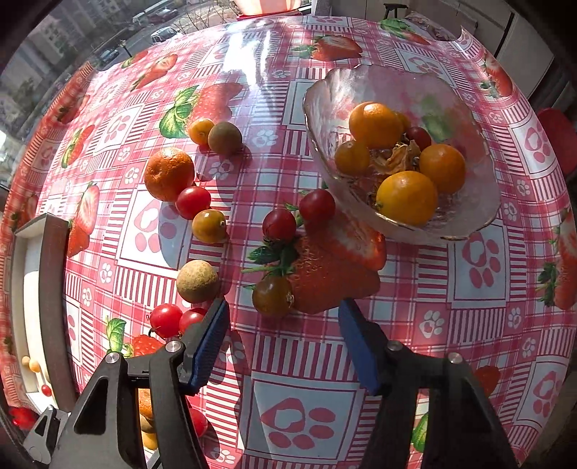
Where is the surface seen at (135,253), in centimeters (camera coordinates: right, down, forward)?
(-11.6, 0.6, 14.7)

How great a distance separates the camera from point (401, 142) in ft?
0.379

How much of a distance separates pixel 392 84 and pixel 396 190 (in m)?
0.083

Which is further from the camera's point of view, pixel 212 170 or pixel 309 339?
pixel 212 170

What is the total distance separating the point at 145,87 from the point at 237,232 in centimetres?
27.3

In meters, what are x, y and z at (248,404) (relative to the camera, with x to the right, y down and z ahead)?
(-0.022, 0.102, 0.115)

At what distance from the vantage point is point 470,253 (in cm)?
11.8

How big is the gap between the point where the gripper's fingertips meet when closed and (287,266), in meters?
0.025

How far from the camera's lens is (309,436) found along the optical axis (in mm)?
105

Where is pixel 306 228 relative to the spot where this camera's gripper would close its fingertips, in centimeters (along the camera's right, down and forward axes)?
(1.3, -4.7, 0.7)

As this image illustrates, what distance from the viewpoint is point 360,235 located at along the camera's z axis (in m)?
0.131

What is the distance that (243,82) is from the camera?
176mm

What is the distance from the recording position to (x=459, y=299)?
0.371ft

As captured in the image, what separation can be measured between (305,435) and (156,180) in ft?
0.639

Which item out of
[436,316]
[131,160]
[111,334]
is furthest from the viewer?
[131,160]

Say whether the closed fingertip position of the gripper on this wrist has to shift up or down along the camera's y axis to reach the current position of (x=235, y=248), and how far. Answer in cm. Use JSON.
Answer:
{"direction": "up", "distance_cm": 3.5}

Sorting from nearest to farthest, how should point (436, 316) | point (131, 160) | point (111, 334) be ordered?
point (436, 316) < point (111, 334) < point (131, 160)

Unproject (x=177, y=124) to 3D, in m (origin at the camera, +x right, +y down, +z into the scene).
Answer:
(-0.101, -0.117, 0.172)

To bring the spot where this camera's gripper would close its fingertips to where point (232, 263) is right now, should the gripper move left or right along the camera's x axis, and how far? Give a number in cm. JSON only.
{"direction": "left", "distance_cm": 3.3}

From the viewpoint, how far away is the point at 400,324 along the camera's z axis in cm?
11.6

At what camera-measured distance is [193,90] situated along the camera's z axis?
183 millimetres

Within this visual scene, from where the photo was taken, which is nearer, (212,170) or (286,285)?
(286,285)

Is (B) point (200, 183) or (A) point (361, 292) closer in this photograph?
(A) point (361, 292)

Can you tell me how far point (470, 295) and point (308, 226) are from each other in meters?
0.128

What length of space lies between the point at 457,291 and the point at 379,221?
0.088 metres

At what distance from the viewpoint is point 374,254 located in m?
0.127

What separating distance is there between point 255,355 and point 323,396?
0.163 feet
